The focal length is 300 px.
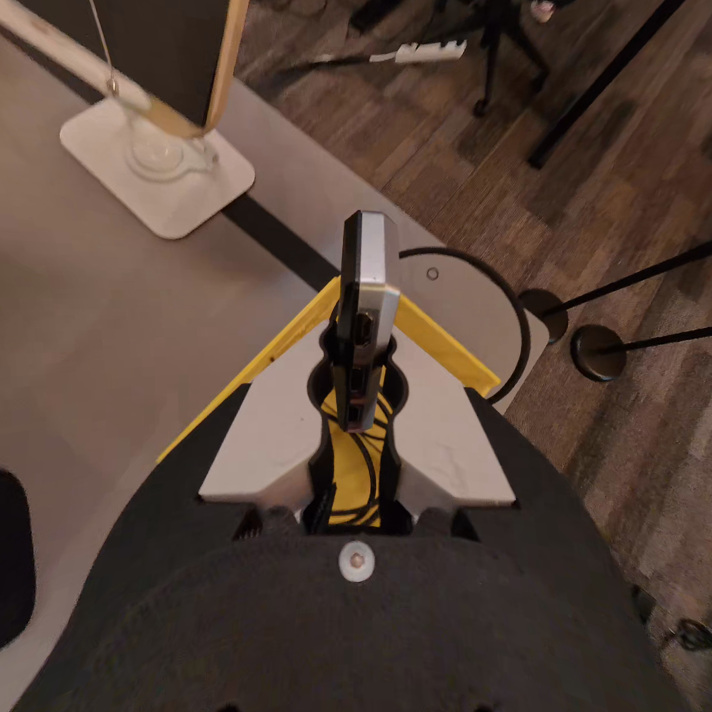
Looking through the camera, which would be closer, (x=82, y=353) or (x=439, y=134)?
(x=82, y=353)

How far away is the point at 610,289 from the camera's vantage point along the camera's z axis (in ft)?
3.150

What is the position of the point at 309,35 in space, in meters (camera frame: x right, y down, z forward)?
(-0.213, -1.458, 1.357)

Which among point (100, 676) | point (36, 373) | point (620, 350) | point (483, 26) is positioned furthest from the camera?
point (483, 26)

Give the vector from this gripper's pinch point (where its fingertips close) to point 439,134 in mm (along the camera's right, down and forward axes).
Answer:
(381, -994, 1210)

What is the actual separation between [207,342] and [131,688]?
15.48 inches

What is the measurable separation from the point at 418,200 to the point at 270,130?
0.974m

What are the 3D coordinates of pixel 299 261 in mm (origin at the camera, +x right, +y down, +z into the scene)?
(-80, -135, 427)

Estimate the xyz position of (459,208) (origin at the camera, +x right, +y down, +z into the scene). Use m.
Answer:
(0.454, -0.645, 1.308)

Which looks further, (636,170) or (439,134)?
(636,170)

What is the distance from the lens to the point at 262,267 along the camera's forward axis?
0.418 m

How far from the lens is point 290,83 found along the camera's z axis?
1297 millimetres

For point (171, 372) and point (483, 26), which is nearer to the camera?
point (171, 372)

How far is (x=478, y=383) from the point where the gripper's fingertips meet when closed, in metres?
0.247

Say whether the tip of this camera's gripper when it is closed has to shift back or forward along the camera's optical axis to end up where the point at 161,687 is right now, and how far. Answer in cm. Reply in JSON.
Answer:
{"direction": "back", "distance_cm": 11.5}

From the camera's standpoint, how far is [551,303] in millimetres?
1231

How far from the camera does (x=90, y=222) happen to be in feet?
1.295

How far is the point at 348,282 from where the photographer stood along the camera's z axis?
102 mm

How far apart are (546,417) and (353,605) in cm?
139.5

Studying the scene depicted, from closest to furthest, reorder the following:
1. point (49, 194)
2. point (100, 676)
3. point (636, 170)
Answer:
point (100, 676) < point (49, 194) < point (636, 170)

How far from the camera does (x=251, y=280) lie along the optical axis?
41.2 centimetres

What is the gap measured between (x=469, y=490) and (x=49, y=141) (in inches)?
25.34

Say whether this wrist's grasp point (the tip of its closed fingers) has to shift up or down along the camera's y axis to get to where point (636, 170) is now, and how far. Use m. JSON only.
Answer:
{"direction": "up", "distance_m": 0.913}

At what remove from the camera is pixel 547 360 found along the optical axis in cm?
123.9

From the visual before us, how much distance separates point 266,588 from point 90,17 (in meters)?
0.412

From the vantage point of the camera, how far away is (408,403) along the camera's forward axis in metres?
0.088

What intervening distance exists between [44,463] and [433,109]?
1.789 meters
